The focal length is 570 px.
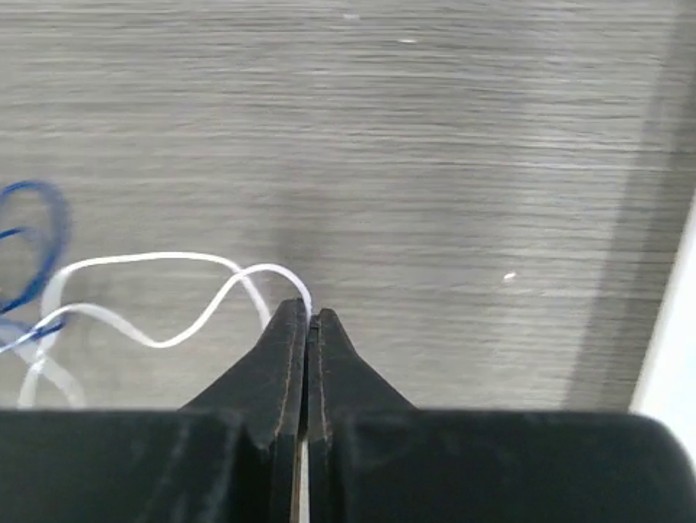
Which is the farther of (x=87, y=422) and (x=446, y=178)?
(x=446, y=178)

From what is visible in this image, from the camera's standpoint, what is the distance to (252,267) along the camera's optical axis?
210mm

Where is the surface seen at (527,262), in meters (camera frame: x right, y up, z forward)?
(0.064, 0.000, 0.206)

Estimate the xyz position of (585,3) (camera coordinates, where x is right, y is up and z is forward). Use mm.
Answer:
(80, 87, 193)

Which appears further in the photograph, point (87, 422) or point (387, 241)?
point (387, 241)

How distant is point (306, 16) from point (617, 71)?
0.357 ft

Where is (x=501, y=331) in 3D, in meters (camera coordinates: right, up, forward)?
(0.055, -0.025, 0.209)

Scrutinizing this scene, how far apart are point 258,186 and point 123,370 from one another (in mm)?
90

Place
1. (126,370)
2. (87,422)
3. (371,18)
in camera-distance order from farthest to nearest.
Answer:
(126,370)
(371,18)
(87,422)

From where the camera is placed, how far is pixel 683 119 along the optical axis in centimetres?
19.7

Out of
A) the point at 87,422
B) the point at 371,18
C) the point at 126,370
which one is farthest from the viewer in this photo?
the point at 126,370

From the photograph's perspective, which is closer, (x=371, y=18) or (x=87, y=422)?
(x=87, y=422)

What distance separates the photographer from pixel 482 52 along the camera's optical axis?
7.75 inches

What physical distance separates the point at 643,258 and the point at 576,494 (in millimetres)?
194

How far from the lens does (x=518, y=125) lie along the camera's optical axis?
200mm

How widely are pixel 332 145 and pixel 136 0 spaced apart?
8.9cm

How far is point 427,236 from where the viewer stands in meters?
0.206

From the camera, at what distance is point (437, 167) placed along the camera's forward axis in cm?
20.3

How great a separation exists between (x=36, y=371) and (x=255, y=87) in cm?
14.1

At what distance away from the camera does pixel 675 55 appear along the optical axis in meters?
0.195

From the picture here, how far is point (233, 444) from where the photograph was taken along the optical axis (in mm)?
39

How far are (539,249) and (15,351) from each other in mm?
204

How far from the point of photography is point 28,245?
212mm
